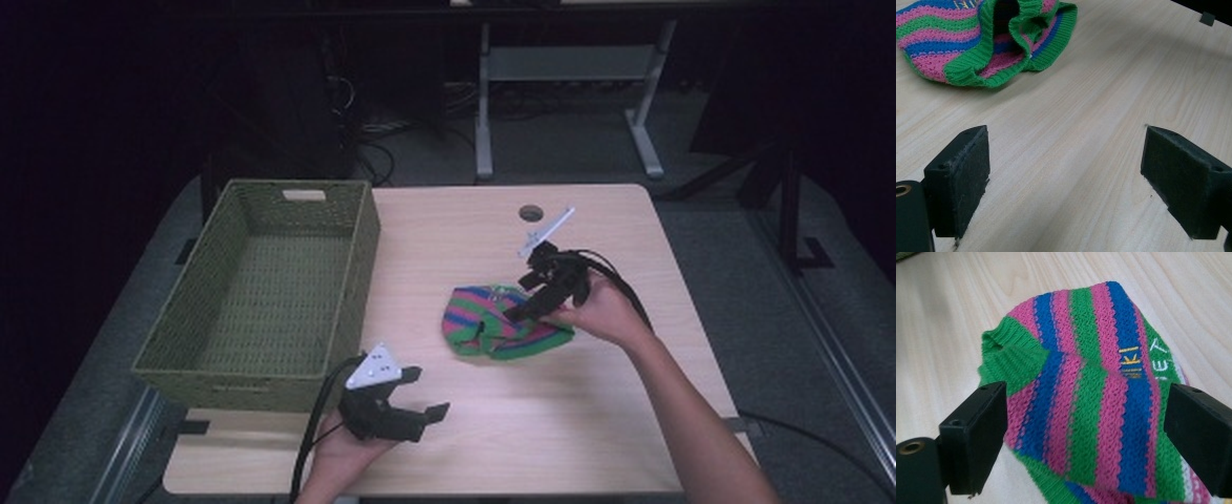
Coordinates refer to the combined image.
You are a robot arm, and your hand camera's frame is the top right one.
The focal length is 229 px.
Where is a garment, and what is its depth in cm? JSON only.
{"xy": [981, 42], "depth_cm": 19.5}
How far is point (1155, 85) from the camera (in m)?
0.236
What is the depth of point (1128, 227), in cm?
14.0
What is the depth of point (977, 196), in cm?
8.5
